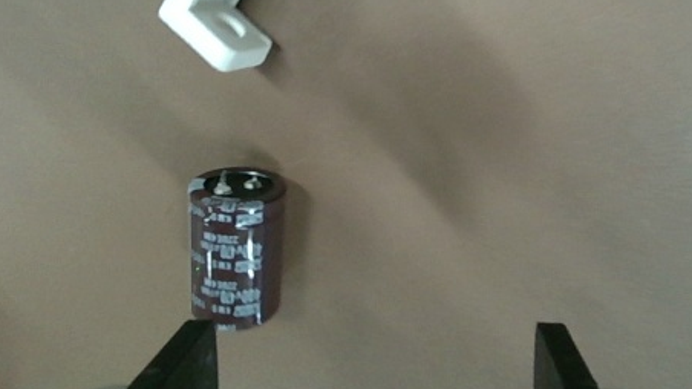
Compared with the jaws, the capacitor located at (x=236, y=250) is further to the left in the image.
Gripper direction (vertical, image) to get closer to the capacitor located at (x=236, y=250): up.
